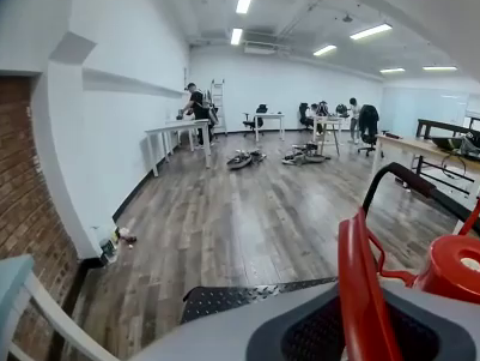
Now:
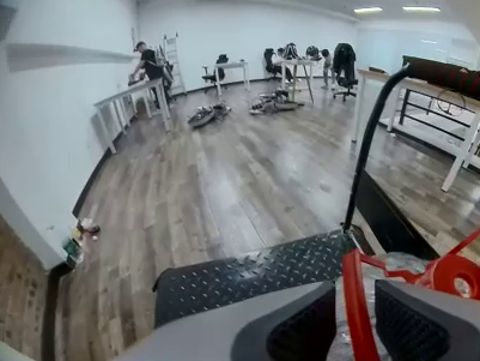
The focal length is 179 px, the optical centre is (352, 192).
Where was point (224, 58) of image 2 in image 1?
[263, 108]
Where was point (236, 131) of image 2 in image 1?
[268, 178]
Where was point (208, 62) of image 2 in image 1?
[249, 110]
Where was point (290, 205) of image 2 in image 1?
[306, 250]
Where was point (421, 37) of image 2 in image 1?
[440, 94]
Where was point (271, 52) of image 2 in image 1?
[305, 106]
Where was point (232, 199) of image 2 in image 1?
[259, 239]
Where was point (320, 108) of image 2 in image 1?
[344, 162]
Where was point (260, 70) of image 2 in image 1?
[294, 121]
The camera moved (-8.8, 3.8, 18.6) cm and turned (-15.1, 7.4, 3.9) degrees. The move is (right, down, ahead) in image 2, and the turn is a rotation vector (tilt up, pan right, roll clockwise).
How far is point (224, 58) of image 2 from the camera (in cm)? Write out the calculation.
Match in image 1: (263, 108)
Lens distortion: too large to triangulate
Depth ≈ 371.5 cm
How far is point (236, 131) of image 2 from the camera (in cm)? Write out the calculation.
Match in image 1: (268, 178)
Lens distortion: too large to triangulate
Depth ≈ 187.1 cm
